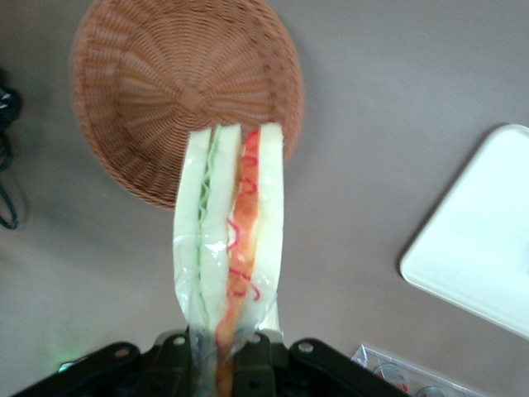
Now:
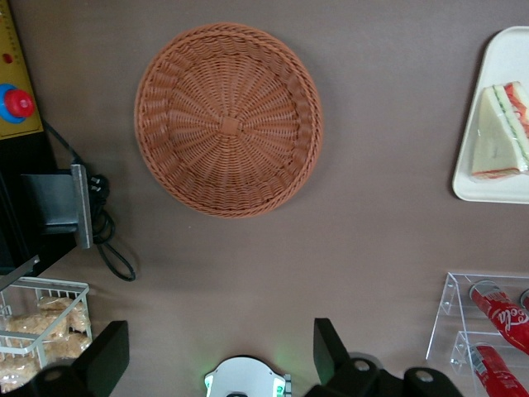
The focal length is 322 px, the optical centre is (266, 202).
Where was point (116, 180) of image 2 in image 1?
[33, 105]
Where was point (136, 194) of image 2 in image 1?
[53, 132]
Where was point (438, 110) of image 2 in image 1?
[418, 178]
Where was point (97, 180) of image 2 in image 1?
[6, 95]
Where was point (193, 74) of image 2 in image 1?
[171, 20]
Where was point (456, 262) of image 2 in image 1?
[373, 338]
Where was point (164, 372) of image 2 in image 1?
[13, 345]
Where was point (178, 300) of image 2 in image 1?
[61, 271]
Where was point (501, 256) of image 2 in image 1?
[417, 347]
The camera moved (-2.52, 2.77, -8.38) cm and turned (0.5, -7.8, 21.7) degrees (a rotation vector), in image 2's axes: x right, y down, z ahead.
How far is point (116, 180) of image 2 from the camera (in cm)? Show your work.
Match in image 1: (33, 105)
Lens distortion: small
Without the rotation = (33, 105) rotated by (-0.5, 7.8, -21.7) degrees = (77, 193)
Parallax in x = 77 - 116 = -39 px
Pixels from centre = 77 - 266 = -189 px
Depth = (focal length * move right - pixels from centre * move ahead) / parallax = (322 * (-2.52) - (-189) * (-8.38)) / (-39) = (-811.44 - 1583.82) / (-39) = -2395.26 / (-39) = 61.4 cm
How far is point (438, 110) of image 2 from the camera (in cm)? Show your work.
Match in image 1: (418, 178)
Lens distortion: small
Without the rotation = (418, 178) rotated by (-0.5, 7.8, -21.7) degrees = (453, 112)
Parallax in x = 453 - 438 = 15 px
Pixels from centre = 453 - 266 = 187 px
Depth = (focal length * move right - pixels from centre * move ahead) / parallax = (322 * (-2.52) - 187 * (-8.38)) / 15 = (-811.44 - (-1567.06)) / 15 = 755.62 / 15 = 50.4 cm
